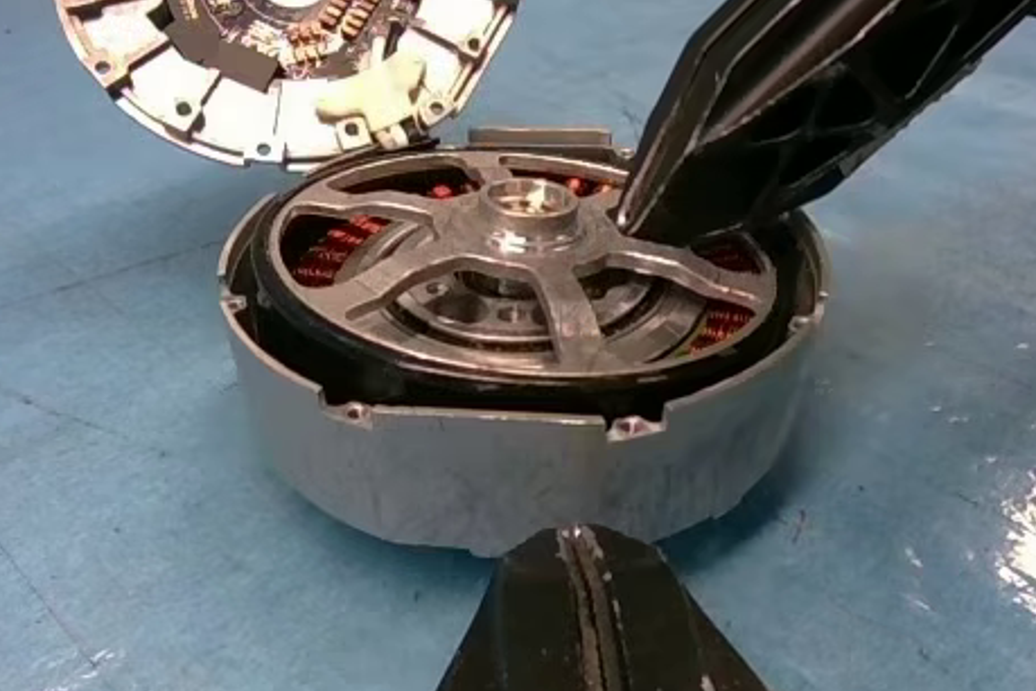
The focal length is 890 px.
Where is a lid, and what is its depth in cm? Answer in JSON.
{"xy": [296, 30], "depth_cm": 18.2}
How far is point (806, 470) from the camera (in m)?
0.148
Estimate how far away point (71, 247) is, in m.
0.213
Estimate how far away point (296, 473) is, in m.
0.126
